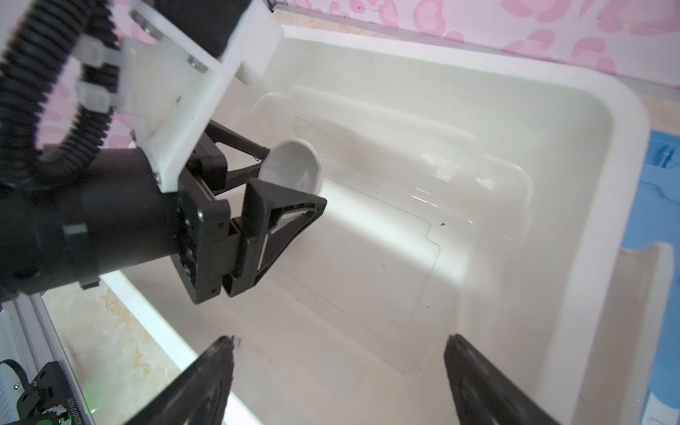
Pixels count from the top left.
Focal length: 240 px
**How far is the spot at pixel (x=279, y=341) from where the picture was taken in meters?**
0.293 m.

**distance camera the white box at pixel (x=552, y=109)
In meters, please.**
0.138 m.

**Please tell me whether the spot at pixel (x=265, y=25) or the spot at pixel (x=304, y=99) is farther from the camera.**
The spot at pixel (x=304, y=99).

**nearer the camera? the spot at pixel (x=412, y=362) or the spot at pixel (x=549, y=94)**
The spot at pixel (x=549, y=94).

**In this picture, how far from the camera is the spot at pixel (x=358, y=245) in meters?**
0.301 m.

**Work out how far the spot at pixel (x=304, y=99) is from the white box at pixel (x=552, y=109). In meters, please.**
0.212 m.

